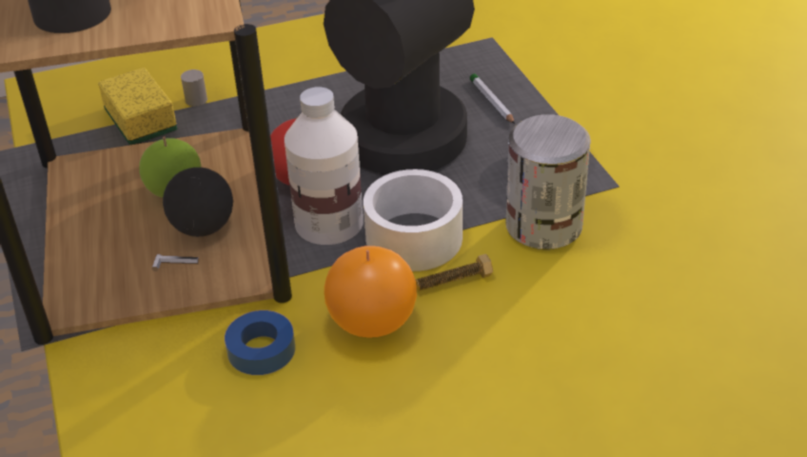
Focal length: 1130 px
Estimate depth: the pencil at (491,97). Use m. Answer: approximately 1.26 m
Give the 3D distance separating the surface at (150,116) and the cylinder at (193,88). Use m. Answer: approximately 0.07 m
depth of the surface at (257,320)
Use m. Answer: approximately 0.99 m
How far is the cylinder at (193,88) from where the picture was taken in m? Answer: approximately 1.26 m
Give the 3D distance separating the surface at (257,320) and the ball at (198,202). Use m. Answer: approximately 0.14 m
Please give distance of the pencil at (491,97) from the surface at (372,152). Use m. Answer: approximately 0.18 m
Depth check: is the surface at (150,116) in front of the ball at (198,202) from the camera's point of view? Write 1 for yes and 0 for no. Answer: 0
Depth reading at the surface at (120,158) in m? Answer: approximately 1.20 m
